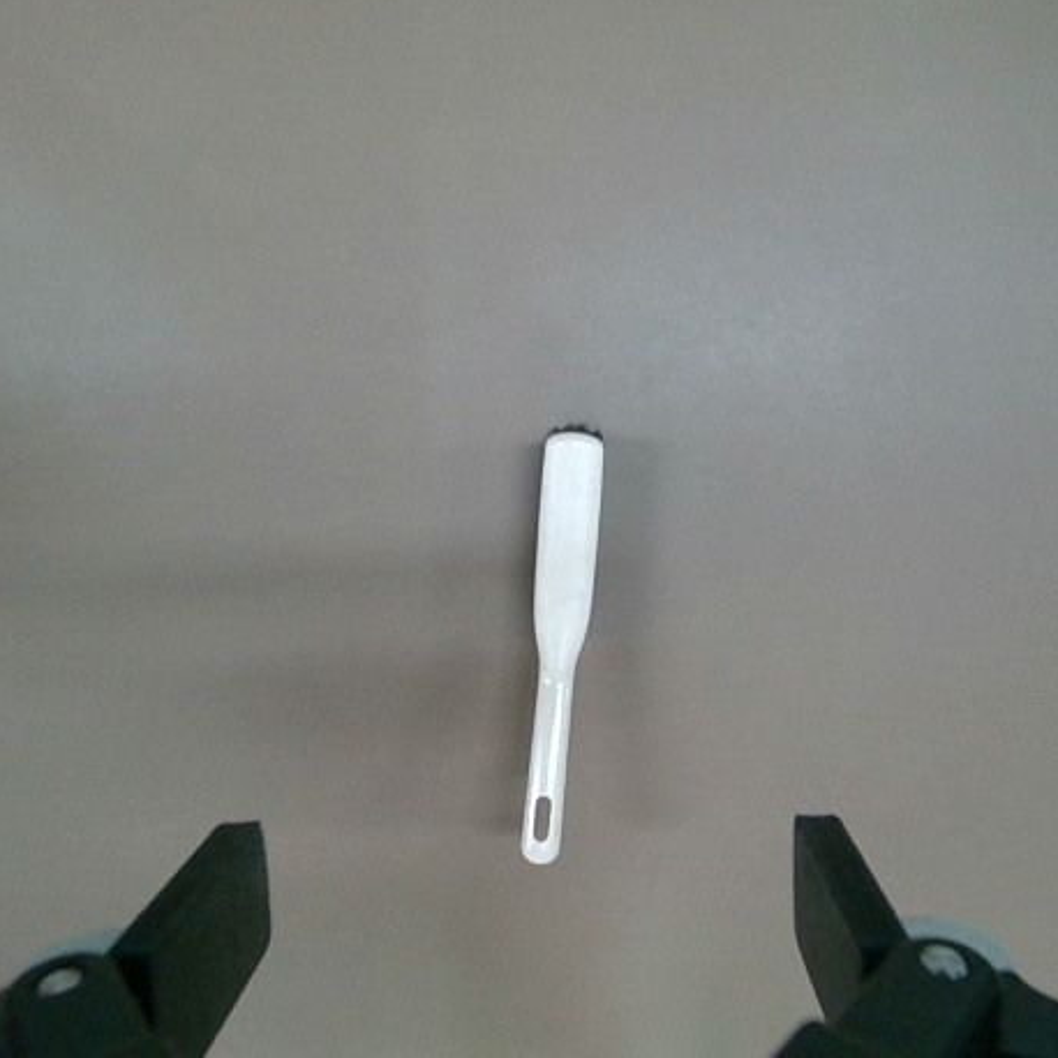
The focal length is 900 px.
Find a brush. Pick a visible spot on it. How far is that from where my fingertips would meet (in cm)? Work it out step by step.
Where the fingertips would meet: pixel (531, 832), depth ≈ 16.4 cm
Brush: pixel (564, 548), depth ≈ 58.3 cm
Ahead = object depth - fingertip depth = 58.3 - 16.4 = 41.9 cm
Right of the fingertips ≈ -0.6 cm
Down from the fingertips ≈ -3.3 cm
Straight-line distance = sqrt(ahead^2 + right^2 + down^2) = sqrt(41.9^2 + (-0.6)^2 + (-3.3)^2) = 42.0 cm
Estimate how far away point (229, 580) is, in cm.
63.5
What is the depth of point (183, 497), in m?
0.630
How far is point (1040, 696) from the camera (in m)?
0.639
